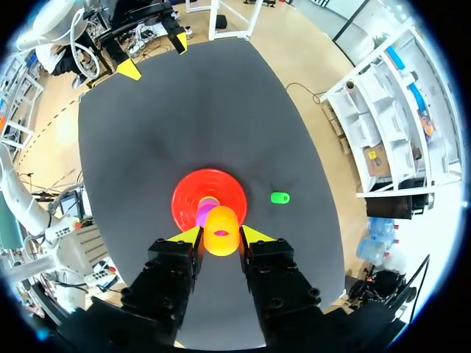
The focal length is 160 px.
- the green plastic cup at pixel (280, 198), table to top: 5.0cm.
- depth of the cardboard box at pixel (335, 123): 122.3cm.
